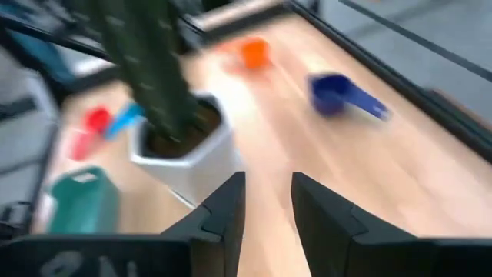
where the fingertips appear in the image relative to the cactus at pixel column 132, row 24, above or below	below
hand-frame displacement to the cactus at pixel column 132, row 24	left by 10.1 cm, up by 7.1 cm, forward by 12.0 cm
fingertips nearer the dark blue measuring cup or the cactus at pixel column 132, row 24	the cactus
